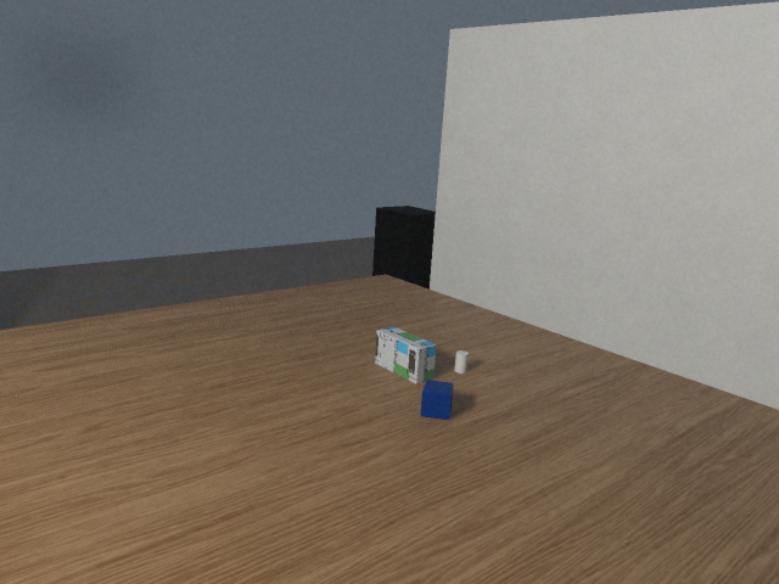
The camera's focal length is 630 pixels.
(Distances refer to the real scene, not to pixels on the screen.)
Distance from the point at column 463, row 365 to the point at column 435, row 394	16.0 cm
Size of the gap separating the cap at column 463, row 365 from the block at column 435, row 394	12.0 cm
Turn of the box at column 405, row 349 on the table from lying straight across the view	49°
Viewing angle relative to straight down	75°
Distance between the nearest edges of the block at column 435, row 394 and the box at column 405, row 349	6.3 cm
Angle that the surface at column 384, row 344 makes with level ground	90°
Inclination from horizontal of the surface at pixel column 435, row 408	90°
